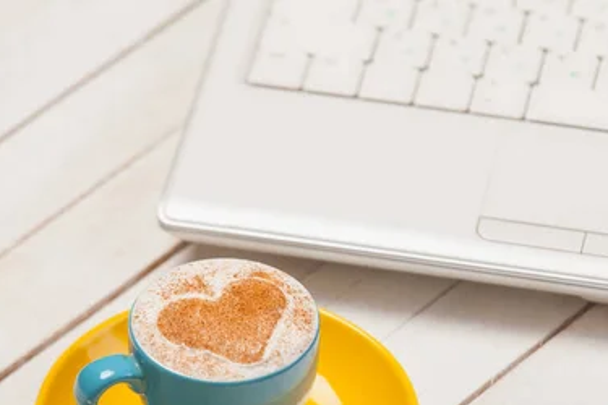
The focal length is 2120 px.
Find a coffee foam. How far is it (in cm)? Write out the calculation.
Position in the image: (222, 331)
Edge pixels: (132, 319), (316, 321)
Size in pixels = √((316 − 132)² + (321 − 319)²) = 184 px
Real size ≈ 5.7 cm
Distance from the camera = focal length × real size / size in pixels = 2120 × 5.7 / 184 = 65.7 cm
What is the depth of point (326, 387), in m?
0.724
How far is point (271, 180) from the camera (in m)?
0.752
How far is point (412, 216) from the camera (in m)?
0.744
